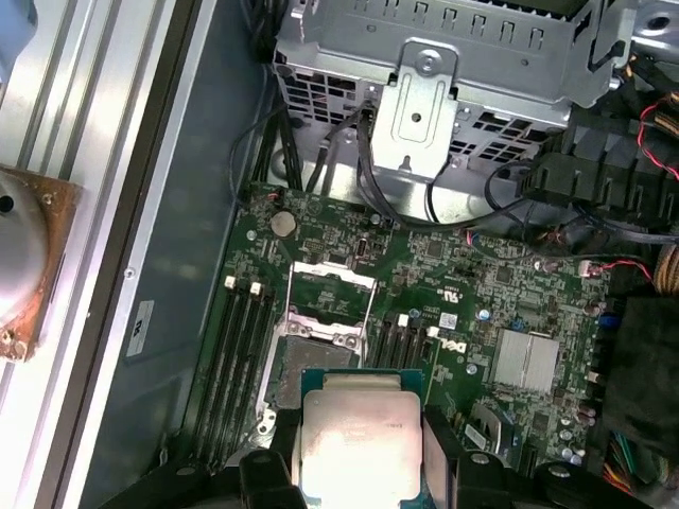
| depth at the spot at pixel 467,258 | 34 centimetres |
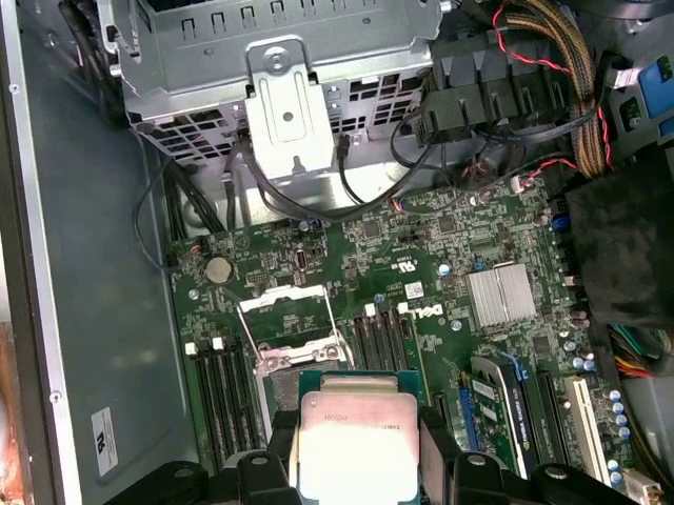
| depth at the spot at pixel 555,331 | 32 centimetres |
